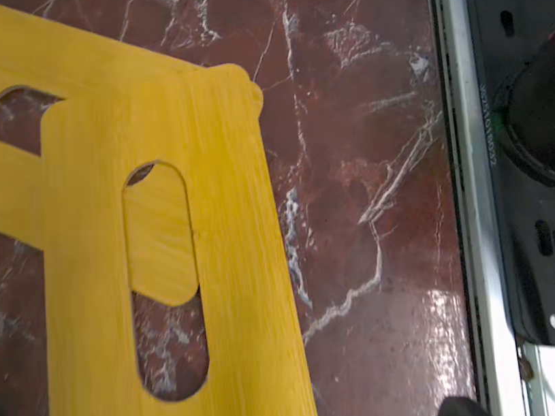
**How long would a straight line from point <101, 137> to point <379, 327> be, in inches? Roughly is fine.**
Roughly 7 inches.

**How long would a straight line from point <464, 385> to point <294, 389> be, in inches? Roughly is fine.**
Roughly 3 inches.

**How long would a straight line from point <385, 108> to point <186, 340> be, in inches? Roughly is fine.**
Roughly 6 inches.

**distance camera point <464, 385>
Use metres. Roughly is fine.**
The depth is 0.23 metres.

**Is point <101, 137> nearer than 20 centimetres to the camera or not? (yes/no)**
no

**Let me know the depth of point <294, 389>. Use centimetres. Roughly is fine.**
I'd estimate 23 centimetres.

